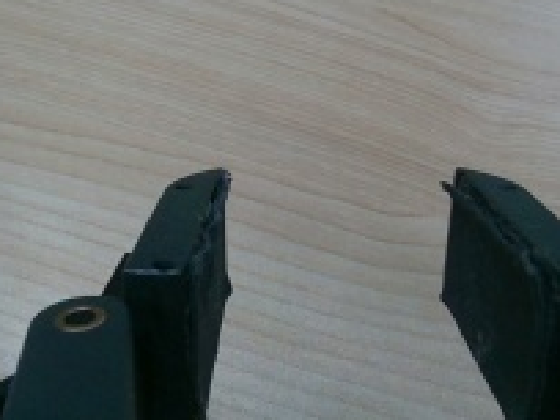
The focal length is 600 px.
Depth of the spot at (245, 399) from the viewer in metres?
0.148
Depth of the spot at (484, 322) from the viewer in metres?
0.090
Depth of the spot at (174, 20) from the viewer in metres?
0.228
Depth of the spot at (12, 295) from the viewer in metres?
0.160
Depth of the spot at (402, 201) from the viewer in metres?
0.184
